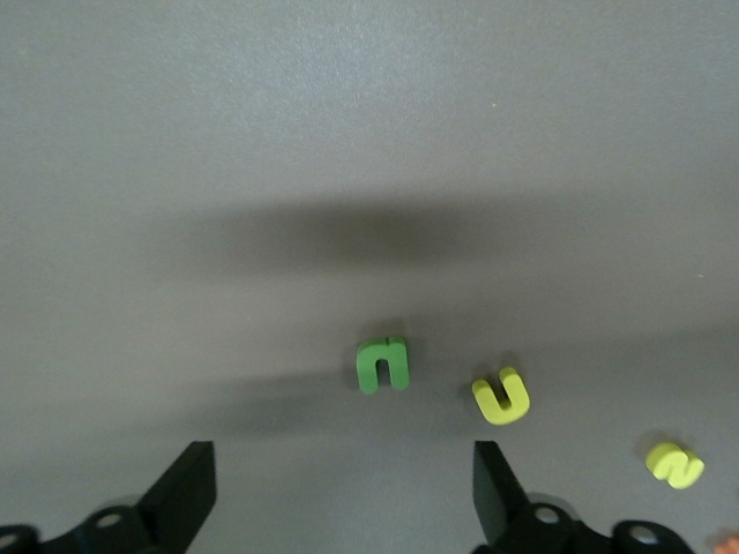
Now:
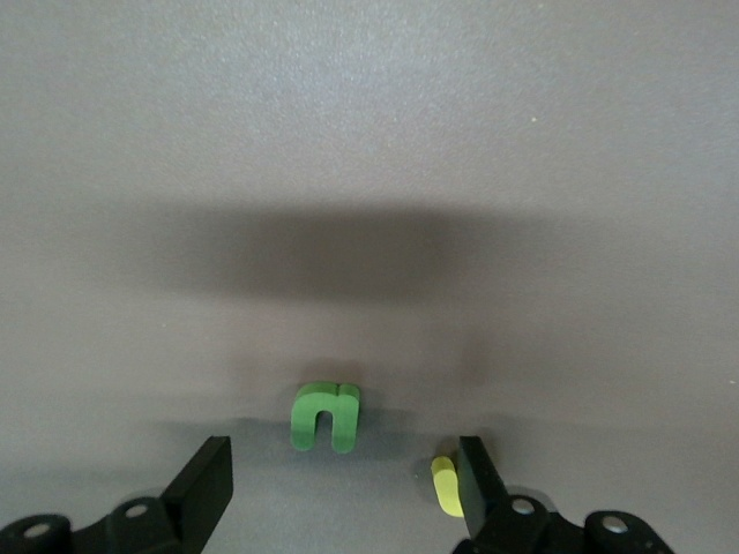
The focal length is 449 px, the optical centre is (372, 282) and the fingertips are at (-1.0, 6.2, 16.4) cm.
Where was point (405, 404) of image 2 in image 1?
[445, 345]
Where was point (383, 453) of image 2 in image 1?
[433, 384]
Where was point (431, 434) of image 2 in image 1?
[468, 363]
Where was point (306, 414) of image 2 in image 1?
[367, 364]
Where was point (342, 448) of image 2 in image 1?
[400, 386]
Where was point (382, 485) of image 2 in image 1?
[436, 410]
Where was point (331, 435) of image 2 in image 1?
[390, 377]
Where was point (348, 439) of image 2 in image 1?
[403, 378]
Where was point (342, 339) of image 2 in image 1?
[384, 303]
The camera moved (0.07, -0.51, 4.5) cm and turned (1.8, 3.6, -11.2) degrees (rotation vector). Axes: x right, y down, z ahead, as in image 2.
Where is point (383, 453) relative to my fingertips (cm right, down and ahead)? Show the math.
In image 1: (433, 384)
Lens distortion: small
Without the rotation = (433, 384) rotated by (-1.8, -3.6, 11.2) degrees = (383, 406)
Disparity in y = 406 - 453 = -47 px
Pixels from centre = 406 - 282 = 124 px
Depth = (focal length · move down - pixels from centre · move ahead) / disparity = (449 · (-0.51) - 124 · 4.5) / (-47) = (-228.99 - 558) / (-47) = -786.99 / (-47) = 16.7 cm
Right of the camera = (x - centre x) · depth / focal length = (383 - 372) · 16.7 / 449 = 0.4 cm
Down from the camera = (y - centre y) · depth / focal length = (453 - 282) · 16.7 / 449 = 6.4 cm
Offset = (right, down, depth) - fingertips = (0.4, 6.4, 16.7) - (-1.0, 6.2, 16.4) = (1.4, 0.2, 0.3) cm
If I closed now, would that point be between the fingertips? yes
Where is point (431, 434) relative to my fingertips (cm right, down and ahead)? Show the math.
In image 1: (468, 363)
Lens distortion: small
Without the rotation = (468, 363) rotated by (-1.8, -3.6, 11.2) degrees = (421, 391)
Disparity in y = 391 - 434 = -43 px
Pixels from centre = 391 - 282 = 109 px
Depth = (focal length · move down - pixels from centre · move ahead) / disparity = (449 · (-0.51) - 109 · 4.5) / (-43) = (-228.99 - 490.5) / (-43) = -719.49 / (-43) = 16.7 cm
Right of the camera = (x - centre x) · depth / focal length = (431 - 372) · 16.7 / 449 = 2.2 cm
Down from the camera = (y - centre y) · depth / focal length = (434 - 282) · 16.7 / 449 = 5.7 cm
Offset = (right, down, depth) - fingertips = (2.2, 5.7, 16.7) - (-1.0, 6.2, 16.4) = (3.2, -0.5, 0.3) cm
If I closed now, would that point be between the fingertips? maybe
